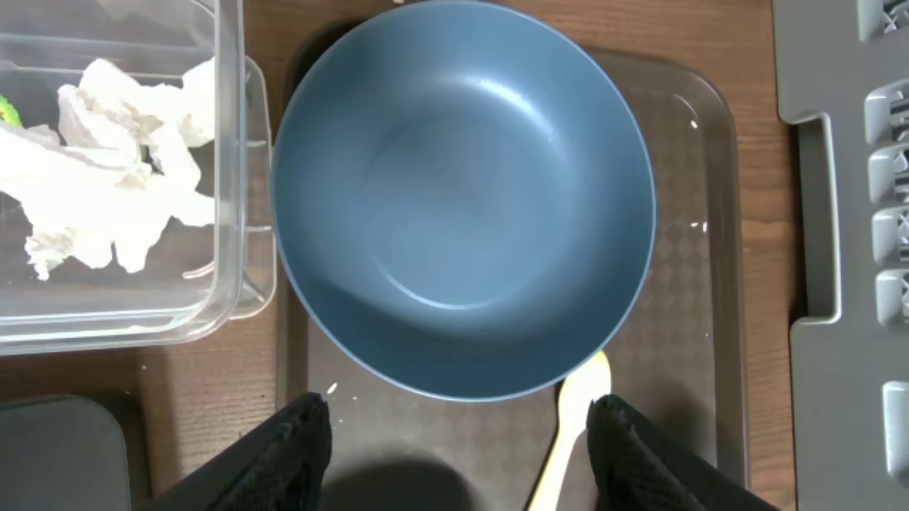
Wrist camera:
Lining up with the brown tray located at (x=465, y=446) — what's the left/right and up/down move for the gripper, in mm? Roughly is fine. 4 mm to the right; 146 mm down
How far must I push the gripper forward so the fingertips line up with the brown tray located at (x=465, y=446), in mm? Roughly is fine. 122 mm
